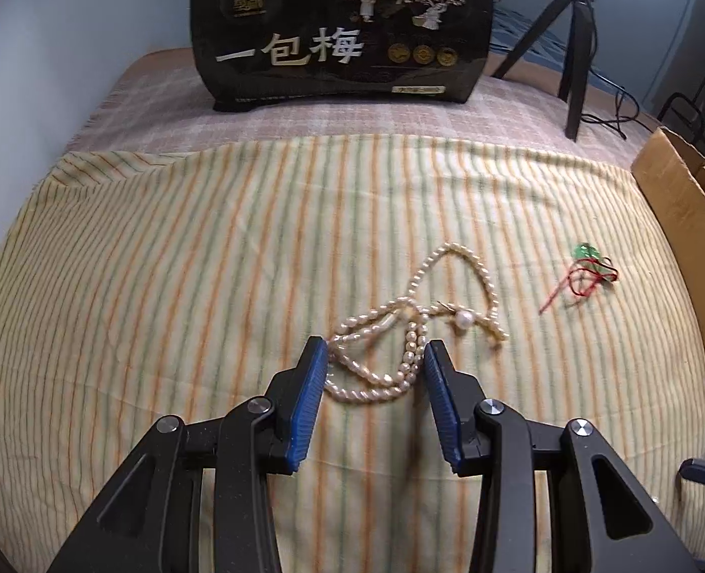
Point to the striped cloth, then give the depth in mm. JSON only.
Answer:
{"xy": [170, 303], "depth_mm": 128}

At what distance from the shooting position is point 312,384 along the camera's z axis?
0.309 feet

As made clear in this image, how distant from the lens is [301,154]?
0.176m

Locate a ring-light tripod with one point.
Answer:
(573, 25)

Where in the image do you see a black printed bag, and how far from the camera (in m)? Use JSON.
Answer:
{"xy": [342, 25], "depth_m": 0.169}

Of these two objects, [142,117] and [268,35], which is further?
[142,117]

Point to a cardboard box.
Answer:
(699, 262)

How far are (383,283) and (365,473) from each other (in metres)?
0.082

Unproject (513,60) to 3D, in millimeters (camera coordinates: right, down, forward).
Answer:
(182, -258, 250)

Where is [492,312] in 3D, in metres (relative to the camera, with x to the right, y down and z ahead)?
(0.065, 0.013, 0.133)

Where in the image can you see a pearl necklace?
(372, 379)

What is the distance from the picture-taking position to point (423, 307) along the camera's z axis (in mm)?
135

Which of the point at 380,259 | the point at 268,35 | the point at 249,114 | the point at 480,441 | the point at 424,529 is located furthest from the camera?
the point at 249,114

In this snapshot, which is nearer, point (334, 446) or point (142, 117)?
point (334, 446)

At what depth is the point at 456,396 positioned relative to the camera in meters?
0.081

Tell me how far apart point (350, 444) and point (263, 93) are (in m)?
0.244

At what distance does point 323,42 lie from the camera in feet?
0.580

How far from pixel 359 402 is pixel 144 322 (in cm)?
10.4

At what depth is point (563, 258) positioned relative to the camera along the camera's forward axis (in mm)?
149

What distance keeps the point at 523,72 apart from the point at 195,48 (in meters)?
0.396

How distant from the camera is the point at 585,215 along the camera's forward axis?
0.166m

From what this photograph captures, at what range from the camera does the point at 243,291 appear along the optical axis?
5.28 inches

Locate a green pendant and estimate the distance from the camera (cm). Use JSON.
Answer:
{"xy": [586, 252], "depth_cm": 15.0}
